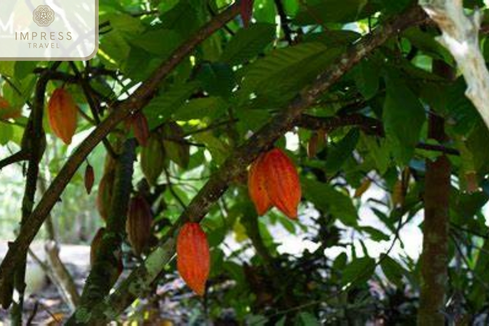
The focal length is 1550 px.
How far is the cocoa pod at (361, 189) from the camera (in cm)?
522.8
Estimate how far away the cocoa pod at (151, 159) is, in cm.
466.0
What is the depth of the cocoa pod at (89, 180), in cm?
429.5
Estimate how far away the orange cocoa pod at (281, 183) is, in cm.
369.2
